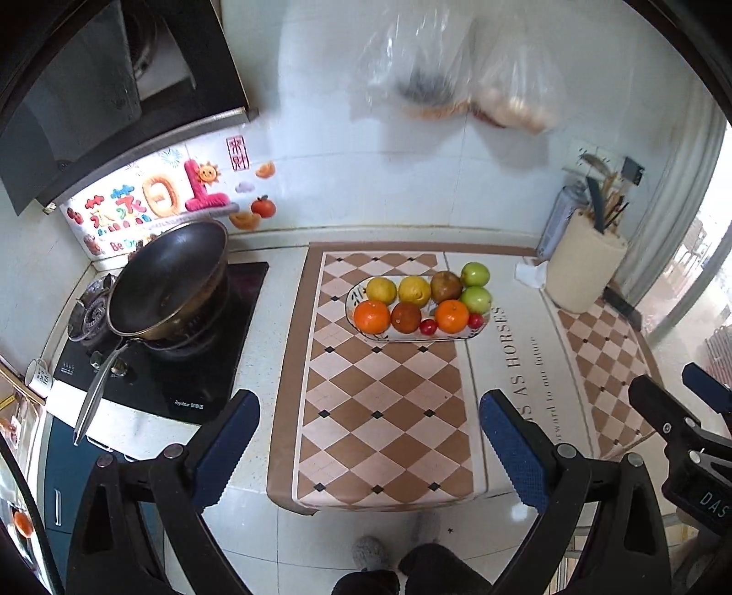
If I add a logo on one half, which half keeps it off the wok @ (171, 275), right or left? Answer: right
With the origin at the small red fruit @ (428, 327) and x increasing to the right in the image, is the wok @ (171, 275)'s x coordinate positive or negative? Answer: negative
